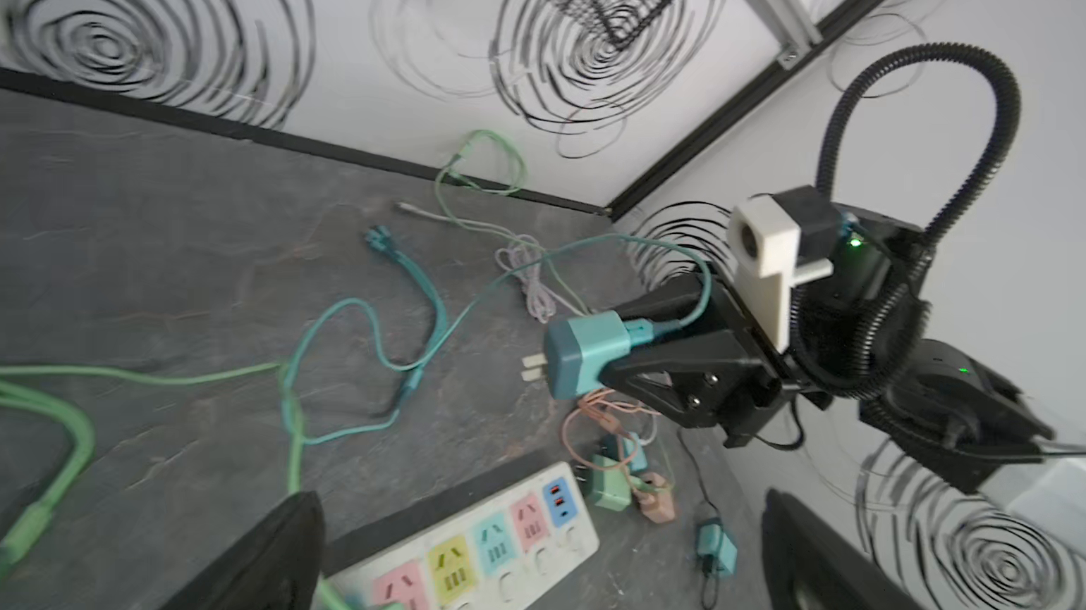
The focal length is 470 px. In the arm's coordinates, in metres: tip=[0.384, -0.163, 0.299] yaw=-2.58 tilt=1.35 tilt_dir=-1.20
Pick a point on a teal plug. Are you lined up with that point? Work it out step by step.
Teal plug: at (585, 351)
Going straight down, the gripper lands: below the picture
Offset right in the picture ≈ 0.095 m
Offset up in the picture ≈ 0.117 m
Picture right, in the arm's axes = (cos(yaw), sin(yaw)) = (cos(-2.58), sin(-2.58)) = (-0.846, -0.533)
Picture up, in the arm's axes = (-sin(yaw), cos(yaw)) = (0.533, -0.846)
Move = offset right * picture right + offset up * picture up = 0.095 * (-0.846, -0.533) + 0.117 * (0.533, -0.846) = (-0.018, -0.150) m
New position = tip + move = (0.384, -0.163) + (-0.018, -0.150) = (0.366, -0.313) m
Distance to move = sqrt((-0.018)^2 + (-0.150)^2) = 0.151 m
Lined up (within 0.02 m)? 0.151 >= 0.02, so no
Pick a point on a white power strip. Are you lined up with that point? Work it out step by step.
White power strip: at (531, 572)
Going straight down, the gripper lands: below the picture
Offset right in the picture ≈ 0.213 m
Offset up in the picture ≈ 0.073 m
Picture right, in the arm's axes = (cos(yaw), sin(yaw)) = (cos(-2.58), sin(-2.58)) = (-0.846, -0.533)
Picture up, in the arm's axes = (-sin(yaw), cos(yaw)) = (0.533, -0.846)
Move = offset right * picture right + offset up * picture up = 0.213 * (-0.846, -0.533) + 0.073 * (0.533, -0.846) = (-0.141, -0.175) m
New position = tip + move = (0.384, -0.163) + (-0.141, -0.175) = (0.243, -0.338) m
Distance to move = sqrt((-0.141)^2 + (-0.175)^2) = 0.225 m
Lined up (within 0.02 m)? 0.225 >= 0.02, so no
